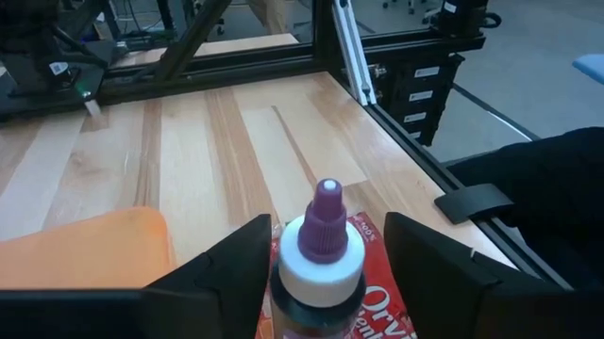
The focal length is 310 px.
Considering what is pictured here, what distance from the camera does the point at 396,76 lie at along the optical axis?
1.586 ft

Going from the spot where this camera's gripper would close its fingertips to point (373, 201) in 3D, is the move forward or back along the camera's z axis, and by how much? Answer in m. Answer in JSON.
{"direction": "forward", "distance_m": 0.145}

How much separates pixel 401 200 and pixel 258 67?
0.28m

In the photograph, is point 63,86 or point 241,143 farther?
point 63,86

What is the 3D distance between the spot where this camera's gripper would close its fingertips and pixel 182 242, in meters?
0.16

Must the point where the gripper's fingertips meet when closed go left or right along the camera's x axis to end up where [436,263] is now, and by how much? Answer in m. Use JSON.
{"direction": "right", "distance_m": 0.022}

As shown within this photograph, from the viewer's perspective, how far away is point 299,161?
294 mm

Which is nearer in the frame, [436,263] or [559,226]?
[436,263]

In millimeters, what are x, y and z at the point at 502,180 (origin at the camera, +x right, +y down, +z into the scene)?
(365, 15, 557)

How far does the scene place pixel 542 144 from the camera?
0.57 meters

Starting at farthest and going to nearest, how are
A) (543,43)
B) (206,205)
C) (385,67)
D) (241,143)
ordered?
(543,43) > (385,67) > (241,143) > (206,205)

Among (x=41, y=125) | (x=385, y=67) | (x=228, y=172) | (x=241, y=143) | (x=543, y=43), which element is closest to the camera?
(x=228, y=172)

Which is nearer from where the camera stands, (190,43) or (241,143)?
(241,143)

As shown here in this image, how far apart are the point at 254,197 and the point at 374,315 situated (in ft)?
0.44

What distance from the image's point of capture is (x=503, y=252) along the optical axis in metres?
0.22

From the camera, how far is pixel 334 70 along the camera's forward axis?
1.437 ft

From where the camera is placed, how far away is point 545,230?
1.659 ft

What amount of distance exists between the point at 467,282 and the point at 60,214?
0.976 ft

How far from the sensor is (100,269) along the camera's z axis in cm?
17.1

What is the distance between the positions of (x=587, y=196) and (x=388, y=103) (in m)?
0.35

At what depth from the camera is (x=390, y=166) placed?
11.32 inches

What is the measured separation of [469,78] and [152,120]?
8.408 feet

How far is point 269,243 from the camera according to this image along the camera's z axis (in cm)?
9.6

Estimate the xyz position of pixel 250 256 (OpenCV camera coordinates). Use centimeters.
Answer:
(-1.3, 2.1, 7.6)

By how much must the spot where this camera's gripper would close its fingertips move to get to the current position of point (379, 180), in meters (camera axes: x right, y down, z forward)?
(0.058, -0.012, 0.163)

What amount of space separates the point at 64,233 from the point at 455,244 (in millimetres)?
180

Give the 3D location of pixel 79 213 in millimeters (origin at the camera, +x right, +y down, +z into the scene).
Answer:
(-184, 34, 248)
